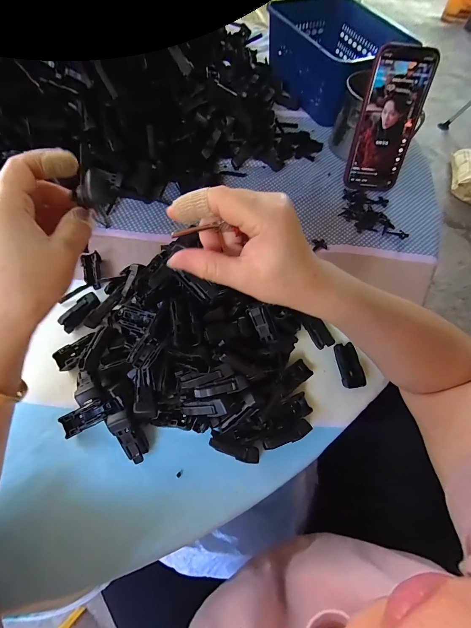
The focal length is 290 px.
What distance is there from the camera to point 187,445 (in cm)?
26.6

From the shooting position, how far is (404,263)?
1.224 feet

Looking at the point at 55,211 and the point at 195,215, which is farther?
the point at 55,211

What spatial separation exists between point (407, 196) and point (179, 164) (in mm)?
352

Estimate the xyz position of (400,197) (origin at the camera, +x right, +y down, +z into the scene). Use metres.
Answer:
(0.252, -0.179, 0.444)

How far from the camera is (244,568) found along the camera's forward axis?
0.871 feet

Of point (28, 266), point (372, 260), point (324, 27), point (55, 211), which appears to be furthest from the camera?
point (324, 27)

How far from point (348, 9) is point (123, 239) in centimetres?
63.6

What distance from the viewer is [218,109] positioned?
398mm

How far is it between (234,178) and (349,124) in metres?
0.187

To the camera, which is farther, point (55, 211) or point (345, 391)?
point (345, 391)

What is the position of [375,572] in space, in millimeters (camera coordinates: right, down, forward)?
(101, 186, 208)

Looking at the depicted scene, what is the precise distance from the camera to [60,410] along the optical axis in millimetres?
281

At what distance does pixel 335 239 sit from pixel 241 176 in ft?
0.573

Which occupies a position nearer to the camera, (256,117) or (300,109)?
(256,117)

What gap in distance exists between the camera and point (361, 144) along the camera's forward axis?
411 millimetres

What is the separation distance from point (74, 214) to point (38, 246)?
41 millimetres

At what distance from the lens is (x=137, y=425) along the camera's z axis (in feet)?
0.836

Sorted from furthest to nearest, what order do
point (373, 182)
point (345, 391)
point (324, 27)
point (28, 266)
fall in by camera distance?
point (324, 27) > point (373, 182) > point (345, 391) > point (28, 266)

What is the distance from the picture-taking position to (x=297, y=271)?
0.200m

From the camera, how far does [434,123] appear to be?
2142mm

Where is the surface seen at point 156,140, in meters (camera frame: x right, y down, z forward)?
(-0.107, -0.235, 0.393)

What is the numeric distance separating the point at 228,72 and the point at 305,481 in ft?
1.985
